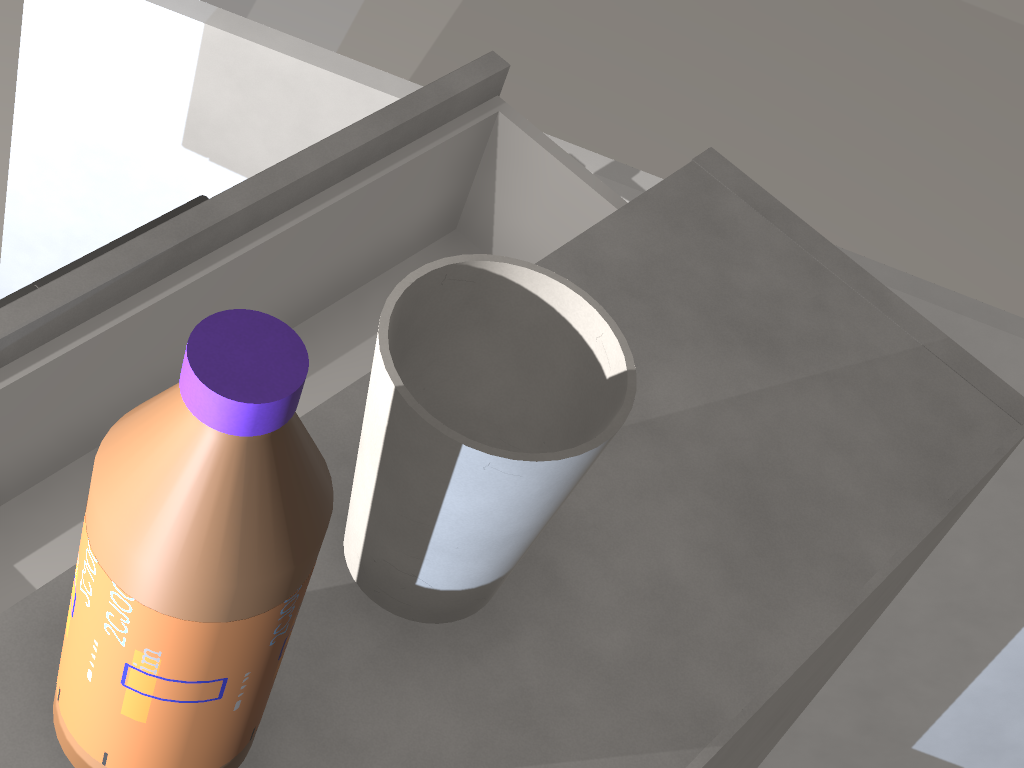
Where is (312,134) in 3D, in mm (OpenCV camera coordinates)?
(-134, -167, 1187)

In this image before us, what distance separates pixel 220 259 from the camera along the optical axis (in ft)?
2.43

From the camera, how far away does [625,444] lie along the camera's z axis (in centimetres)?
68.9

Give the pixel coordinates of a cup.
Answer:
(495, 389)

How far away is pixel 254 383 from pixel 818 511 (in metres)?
0.33

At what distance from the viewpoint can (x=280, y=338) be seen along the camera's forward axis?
1.438 ft

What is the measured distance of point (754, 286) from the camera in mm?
768

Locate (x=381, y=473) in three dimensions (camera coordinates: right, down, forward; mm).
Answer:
(-41, 28, 560)

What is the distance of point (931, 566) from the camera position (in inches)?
53.13

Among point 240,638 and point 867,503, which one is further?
point 867,503

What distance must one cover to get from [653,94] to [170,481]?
2.65m

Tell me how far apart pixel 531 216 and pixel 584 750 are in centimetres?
34.3

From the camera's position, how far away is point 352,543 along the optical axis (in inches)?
23.83

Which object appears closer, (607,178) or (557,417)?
(557,417)

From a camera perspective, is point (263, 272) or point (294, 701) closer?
point (294, 701)

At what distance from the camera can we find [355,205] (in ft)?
2.63

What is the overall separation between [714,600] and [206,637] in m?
0.24

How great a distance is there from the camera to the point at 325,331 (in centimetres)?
84.4
